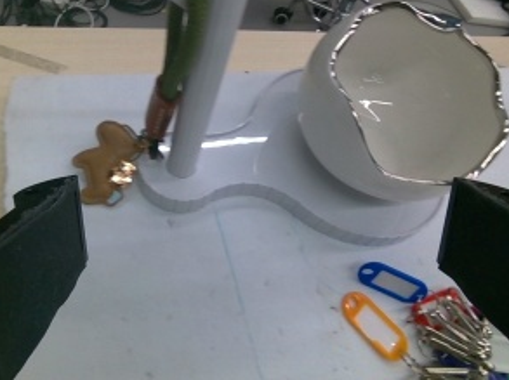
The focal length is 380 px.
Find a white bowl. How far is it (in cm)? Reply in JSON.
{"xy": [403, 117], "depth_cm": 29.7}
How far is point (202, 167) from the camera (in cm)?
26.3
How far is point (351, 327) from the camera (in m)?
0.240
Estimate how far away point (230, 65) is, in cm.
36.9
